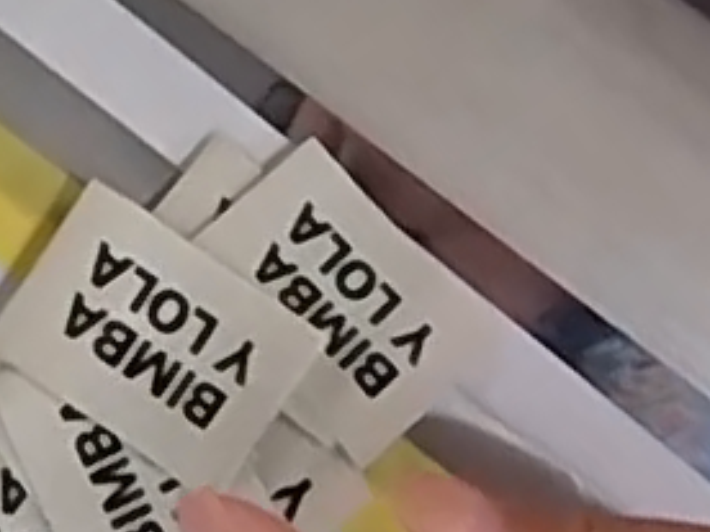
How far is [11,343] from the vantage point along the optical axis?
289mm

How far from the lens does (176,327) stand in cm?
29.0

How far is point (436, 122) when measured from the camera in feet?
1.09

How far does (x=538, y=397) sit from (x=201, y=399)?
0.232 ft

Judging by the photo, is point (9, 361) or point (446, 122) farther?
point (446, 122)

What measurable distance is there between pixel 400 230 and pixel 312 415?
0.145 ft

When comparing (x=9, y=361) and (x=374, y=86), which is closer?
(x=9, y=361)

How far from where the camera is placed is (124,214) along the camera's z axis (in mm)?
292

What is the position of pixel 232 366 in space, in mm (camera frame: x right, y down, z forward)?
(-25, 20, 289)

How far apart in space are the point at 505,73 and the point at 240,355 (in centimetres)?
9.7

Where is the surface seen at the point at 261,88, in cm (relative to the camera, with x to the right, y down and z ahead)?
(-2.1, -3.9, 31.2)

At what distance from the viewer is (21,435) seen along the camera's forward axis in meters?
0.29

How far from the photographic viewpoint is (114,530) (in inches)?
11.03

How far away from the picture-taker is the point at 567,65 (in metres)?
0.34

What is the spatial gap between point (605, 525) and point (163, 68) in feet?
0.48

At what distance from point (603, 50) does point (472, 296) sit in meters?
0.07

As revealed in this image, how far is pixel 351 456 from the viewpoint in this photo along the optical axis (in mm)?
295

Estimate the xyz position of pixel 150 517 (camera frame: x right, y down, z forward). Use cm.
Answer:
(-4.0, 4.9, 28.1)

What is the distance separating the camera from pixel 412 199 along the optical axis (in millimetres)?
313

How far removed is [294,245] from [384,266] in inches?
0.76
